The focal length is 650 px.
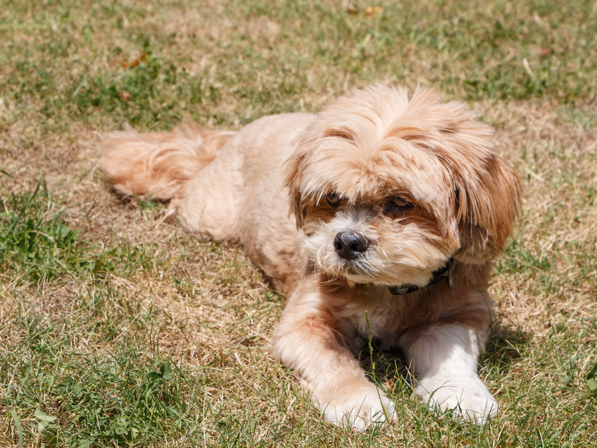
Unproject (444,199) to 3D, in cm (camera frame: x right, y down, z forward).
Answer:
(64, -11, 286)

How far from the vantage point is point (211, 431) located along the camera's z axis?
110 inches

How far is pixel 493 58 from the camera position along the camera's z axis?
20.6 feet

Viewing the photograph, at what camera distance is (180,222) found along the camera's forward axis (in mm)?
4682

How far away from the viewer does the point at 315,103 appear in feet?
19.0

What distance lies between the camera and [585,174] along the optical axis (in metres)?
4.94

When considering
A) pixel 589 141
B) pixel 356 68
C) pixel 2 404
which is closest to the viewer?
pixel 2 404

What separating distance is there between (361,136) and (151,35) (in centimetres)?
434

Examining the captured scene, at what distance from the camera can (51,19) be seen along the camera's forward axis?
6544mm

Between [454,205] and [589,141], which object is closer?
[454,205]

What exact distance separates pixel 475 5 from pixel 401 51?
51.6 inches

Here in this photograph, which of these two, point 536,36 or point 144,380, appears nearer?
point 144,380

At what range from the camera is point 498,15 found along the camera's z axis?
6.89 meters

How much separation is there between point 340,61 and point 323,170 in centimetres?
370

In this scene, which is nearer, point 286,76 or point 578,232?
point 578,232

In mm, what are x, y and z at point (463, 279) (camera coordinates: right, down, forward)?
(831, 282, 3288)

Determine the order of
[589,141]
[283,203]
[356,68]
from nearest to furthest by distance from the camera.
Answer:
[283,203], [589,141], [356,68]

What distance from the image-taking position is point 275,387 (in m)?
3.17

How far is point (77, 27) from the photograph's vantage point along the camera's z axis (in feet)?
21.4

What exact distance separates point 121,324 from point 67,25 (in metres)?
4.22

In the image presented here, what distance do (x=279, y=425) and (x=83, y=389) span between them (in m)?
0.86

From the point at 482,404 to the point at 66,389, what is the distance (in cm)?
183

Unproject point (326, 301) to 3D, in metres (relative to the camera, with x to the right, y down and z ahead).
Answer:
(0.14, 0.40, 3.35)
